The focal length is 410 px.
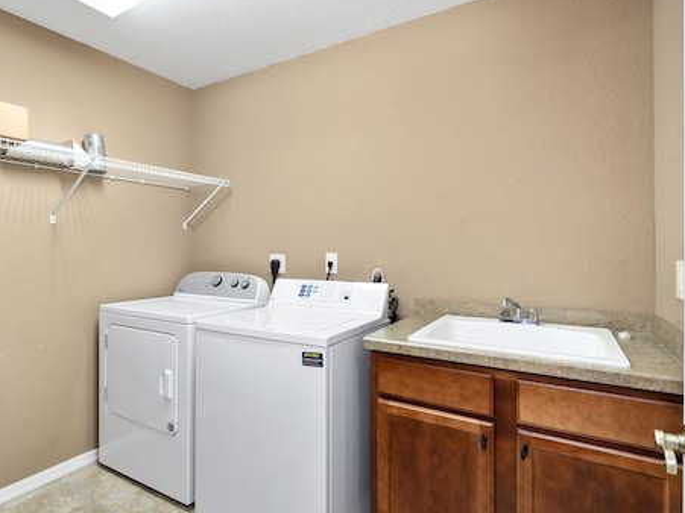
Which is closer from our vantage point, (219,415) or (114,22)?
(219,415)

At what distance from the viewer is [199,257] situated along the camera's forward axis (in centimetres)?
295

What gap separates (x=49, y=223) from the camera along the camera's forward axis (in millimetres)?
2114

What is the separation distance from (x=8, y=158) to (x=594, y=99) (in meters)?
2.71

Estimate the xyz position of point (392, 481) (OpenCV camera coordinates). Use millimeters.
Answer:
(179, 835, 1551)

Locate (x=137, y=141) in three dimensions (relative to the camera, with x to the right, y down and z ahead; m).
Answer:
(-1.32, -0.74, 2.56)

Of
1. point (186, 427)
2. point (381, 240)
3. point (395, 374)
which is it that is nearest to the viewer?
point (395, 374)

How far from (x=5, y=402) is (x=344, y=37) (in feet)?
8.57

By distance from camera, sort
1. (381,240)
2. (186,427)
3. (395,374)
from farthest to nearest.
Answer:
(381,240), (186,427), (395,374)

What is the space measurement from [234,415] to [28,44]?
7.00ft

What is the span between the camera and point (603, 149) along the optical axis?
1790 mm

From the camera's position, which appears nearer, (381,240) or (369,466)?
(369,466)

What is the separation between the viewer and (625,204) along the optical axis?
176 cm

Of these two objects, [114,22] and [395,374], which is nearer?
[395,374]

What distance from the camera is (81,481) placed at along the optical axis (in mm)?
2122

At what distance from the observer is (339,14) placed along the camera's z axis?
2.10 meters

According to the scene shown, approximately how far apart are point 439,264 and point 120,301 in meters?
1.90

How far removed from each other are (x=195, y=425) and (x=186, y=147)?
1.94 metres

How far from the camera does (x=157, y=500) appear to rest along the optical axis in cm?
201

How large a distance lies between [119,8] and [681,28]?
215 centimetres

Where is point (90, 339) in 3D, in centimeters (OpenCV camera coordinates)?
(-147, 48, 230)

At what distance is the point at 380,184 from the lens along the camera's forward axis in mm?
2267

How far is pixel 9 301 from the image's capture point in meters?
1.96
